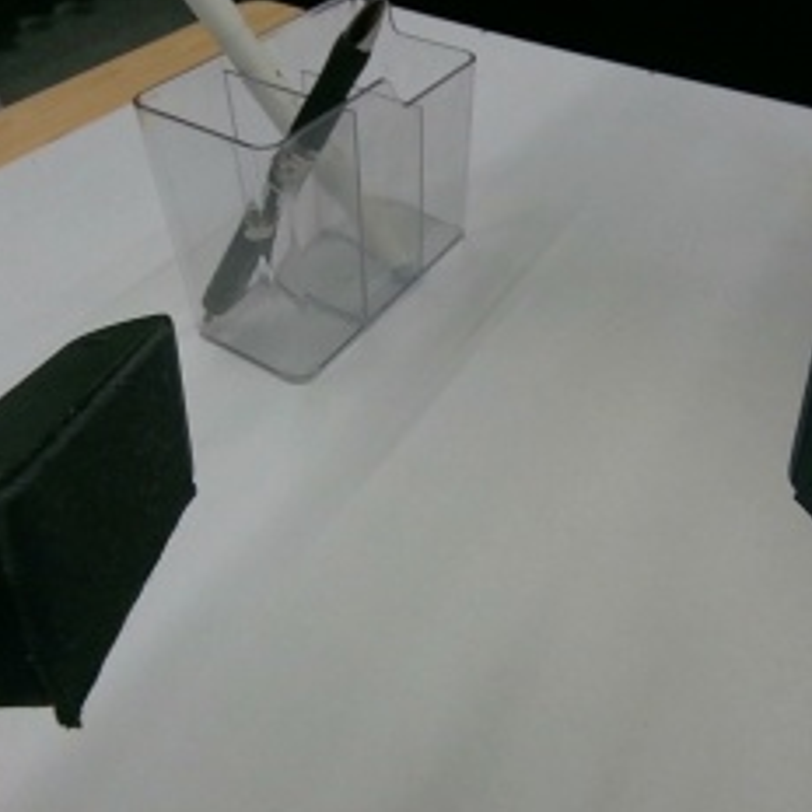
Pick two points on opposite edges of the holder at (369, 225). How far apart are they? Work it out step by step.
True size: about 13.5 cm
Edge pixels: (176, 260), (472, 116)
Size in pixels = sqrt((472 - 176)^2 + (260 - 116)^2) = 329 px
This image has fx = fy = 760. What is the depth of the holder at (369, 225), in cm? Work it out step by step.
Depth = focal length * true size / size in pixels = 760 * 13.5 / 329 = 31.2 cm
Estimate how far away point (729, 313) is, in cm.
32.9
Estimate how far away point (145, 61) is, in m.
0.547
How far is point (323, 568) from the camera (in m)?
0.243
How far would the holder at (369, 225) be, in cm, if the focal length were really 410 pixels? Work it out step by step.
Depth = focal length * true size / size in pixels = 410 * 13.5 / 329 = 16.8 cm
